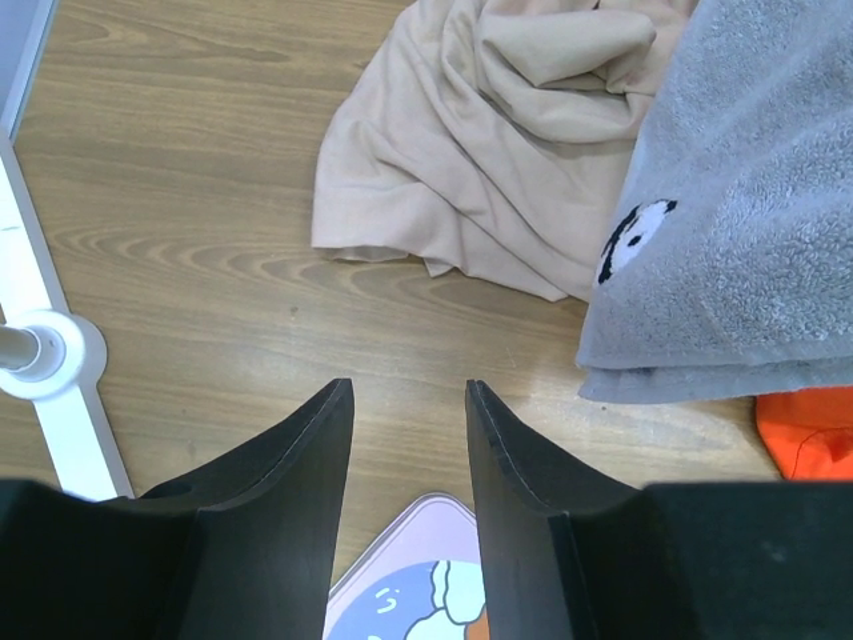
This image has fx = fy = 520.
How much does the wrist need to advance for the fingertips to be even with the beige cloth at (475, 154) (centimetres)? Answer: 24.0
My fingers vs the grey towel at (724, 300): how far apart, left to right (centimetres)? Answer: 8.7 to the right
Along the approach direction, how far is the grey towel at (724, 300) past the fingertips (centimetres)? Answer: 1.5
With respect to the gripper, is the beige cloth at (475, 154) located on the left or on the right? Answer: right
